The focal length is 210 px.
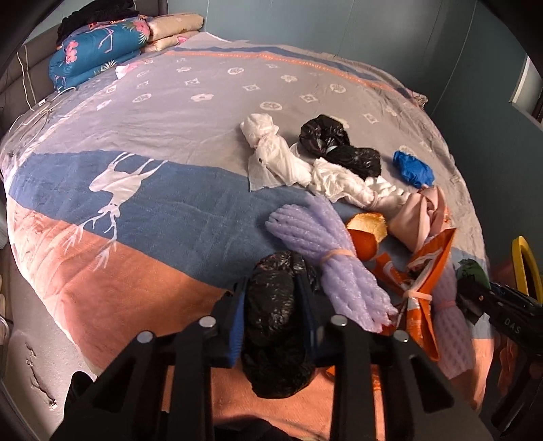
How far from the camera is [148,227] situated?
0.165 meters

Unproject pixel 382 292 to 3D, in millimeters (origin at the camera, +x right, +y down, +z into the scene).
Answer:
(72, 40, 118)

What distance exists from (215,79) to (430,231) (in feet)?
1.780

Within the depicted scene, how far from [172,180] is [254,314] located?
0.181m

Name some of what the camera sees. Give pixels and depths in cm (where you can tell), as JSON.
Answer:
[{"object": "floor", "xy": [27, 339]}, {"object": "crumpled black plastic bag", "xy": [275, 326], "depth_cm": 9.3}]

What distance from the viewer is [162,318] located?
127 mm

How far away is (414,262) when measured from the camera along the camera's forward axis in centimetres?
15.1

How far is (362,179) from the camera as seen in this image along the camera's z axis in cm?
24.1

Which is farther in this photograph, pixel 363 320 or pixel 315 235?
pixel 315 235

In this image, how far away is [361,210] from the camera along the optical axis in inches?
8.63

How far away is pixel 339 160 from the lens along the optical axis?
0.244 m

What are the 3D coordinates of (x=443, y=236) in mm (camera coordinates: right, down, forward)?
(132, 5, 119)

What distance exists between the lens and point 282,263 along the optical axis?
0.125 meters

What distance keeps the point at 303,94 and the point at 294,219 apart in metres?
0.384

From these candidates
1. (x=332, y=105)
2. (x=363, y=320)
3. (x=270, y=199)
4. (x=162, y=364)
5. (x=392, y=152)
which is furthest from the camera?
(x=332, y=105)

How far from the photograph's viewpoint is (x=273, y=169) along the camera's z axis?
8.88 inches

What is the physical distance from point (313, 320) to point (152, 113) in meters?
0.416

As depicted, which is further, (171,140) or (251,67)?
(251,67)
